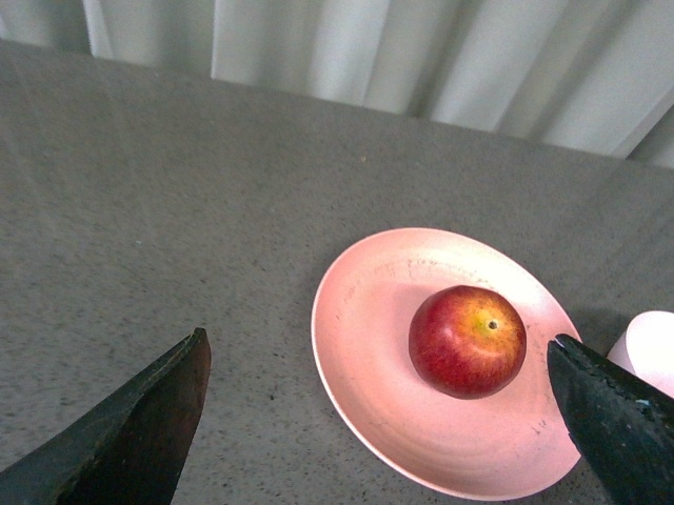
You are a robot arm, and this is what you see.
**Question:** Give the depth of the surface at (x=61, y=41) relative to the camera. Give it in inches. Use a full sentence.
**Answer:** The distance between the lens and the surface at (x=61, y=41) is 21.2 in.

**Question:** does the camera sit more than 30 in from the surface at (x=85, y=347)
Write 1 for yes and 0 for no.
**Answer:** 0

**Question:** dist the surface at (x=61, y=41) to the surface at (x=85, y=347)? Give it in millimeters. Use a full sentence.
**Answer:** The segment joining the surface at (x=61, y=41) and the surface at (x=85, y=347) has a length of 462 mm.

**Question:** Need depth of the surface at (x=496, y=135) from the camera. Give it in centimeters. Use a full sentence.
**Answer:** Along the camera's viewing axis, the surface at (x=496, y=135) is 61.5 cm out.

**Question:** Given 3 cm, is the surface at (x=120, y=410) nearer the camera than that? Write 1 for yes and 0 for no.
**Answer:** 0

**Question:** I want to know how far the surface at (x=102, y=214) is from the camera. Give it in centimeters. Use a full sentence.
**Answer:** The distance from the camera to the surface at (x=102, y=214) is 37.2 cm.

